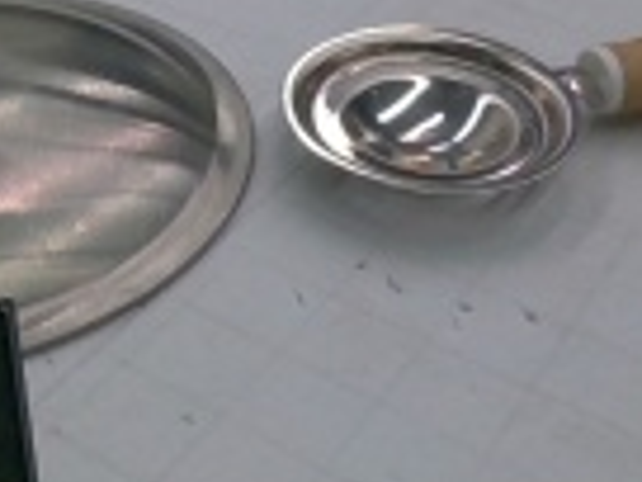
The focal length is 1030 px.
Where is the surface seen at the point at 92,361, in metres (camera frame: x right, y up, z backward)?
(-0.044, -0.024, -0.206)

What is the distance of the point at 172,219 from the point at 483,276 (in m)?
0.071

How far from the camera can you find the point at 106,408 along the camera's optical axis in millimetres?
197

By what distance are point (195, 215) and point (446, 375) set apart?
0.071 m

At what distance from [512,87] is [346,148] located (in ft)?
0.168

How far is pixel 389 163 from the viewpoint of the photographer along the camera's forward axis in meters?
0.241

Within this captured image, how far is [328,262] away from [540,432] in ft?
0.206

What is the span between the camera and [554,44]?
0.992 feet

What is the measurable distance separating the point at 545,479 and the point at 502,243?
0.066 meters

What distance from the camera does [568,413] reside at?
19.7cm

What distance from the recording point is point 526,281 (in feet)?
0.740

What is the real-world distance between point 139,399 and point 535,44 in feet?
0.550

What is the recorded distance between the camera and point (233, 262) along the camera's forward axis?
0.229 metres

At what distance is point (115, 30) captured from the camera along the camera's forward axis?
292mm

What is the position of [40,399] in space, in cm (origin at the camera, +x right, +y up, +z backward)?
(-5.3, -3.0, -19.9)

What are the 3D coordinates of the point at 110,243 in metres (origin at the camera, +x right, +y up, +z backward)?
(-0.045, -0.001, -0.228)

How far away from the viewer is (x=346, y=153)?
24.4 centimetres

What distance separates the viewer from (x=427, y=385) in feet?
0.663
